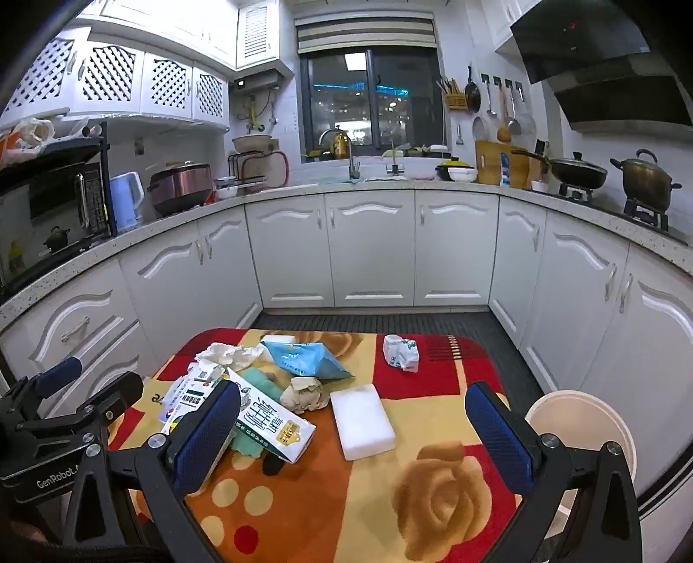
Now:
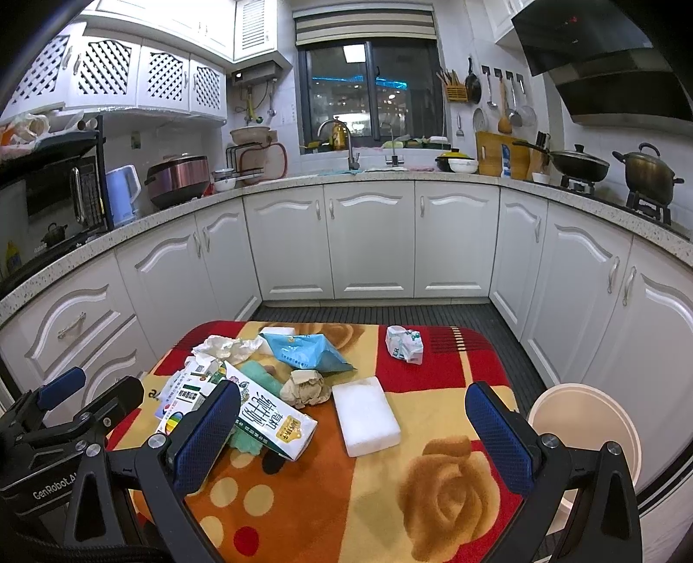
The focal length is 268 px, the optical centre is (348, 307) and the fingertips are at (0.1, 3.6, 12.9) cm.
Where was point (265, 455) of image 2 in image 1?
[265, 458]
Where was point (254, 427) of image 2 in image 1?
[255, 431]
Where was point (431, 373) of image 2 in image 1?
[427, 381]
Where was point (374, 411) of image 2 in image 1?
[371, 417]
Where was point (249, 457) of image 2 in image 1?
[250, 460]
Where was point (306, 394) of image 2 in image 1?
[306, 400]
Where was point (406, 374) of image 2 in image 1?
[402, 382]
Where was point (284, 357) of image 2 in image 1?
[285, 364]
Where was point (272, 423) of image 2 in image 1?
[273, 427]
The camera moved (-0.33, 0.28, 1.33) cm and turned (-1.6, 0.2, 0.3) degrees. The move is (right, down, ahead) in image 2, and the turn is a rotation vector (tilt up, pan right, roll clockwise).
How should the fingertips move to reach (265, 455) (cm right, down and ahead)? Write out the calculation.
Same point in image 1: (265, 458)
Lens distortion: too large to triangulate
Estimated depth ≈ 25.3 cm
Right of the camera ≈ -9.1 cm
Down from the camera ≈ 16.3 cm
Offset = (right, down, depth) - fingertips = (-9.1, 16.3, 25.3) - (0.1, 3.6, 12.9) = (-9.2, 12.7, 12.4) cm
Between the fingers? no
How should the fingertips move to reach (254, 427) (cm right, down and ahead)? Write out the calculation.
Same point in image 1: (255, 431)
Lens distortion: too large to triangulate
Estimated depth ≈ 23.0 cm
Right of the camera ≈ -9.1 cm
Down from the camera ≈ 11.7 cm
Offset = (right, down, depth) - fingertips = (-9.1, 11.7, 23.0) - (0.1, 3.6, 12.9) = (-9.2, 8.1, 10.1) cm
Between the fingers? no
